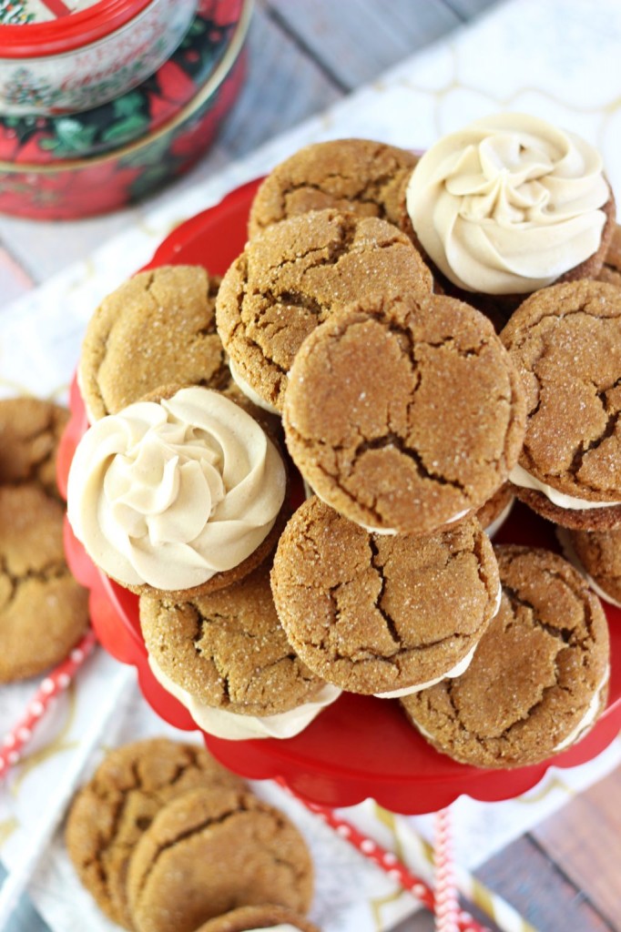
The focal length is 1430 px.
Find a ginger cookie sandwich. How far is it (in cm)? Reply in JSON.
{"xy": [404, 412], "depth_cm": 35.9}
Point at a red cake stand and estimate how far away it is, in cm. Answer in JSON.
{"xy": [351, 722], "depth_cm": 43.9}
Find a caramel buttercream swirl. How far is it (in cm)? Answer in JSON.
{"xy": [176, 490], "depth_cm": 40.3}
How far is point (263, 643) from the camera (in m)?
0.421
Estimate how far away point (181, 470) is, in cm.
40.5
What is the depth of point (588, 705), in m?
0.427
